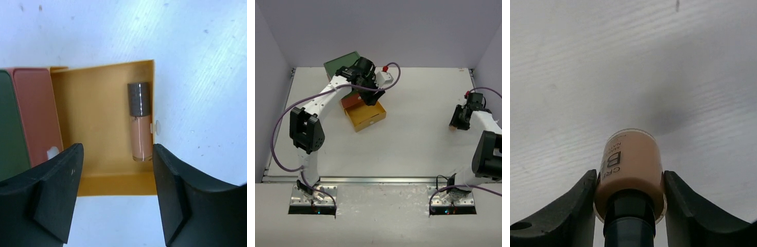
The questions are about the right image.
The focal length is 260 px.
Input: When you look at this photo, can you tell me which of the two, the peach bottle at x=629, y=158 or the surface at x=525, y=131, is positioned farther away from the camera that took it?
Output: The surface at x=525, y=131 is the farther one.
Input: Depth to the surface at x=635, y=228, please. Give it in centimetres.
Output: Somewhere near 9.5 centimetres.
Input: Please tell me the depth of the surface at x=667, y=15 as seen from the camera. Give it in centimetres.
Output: It's 17.8 centimetres away.
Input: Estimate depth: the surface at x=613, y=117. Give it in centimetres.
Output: It's 20.4 centimetres away.
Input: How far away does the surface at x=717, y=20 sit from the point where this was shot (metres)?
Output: The surface at x=717, y=20 sits about 0.174 metres away.
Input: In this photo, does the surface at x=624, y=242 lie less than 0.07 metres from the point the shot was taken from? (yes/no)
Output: No
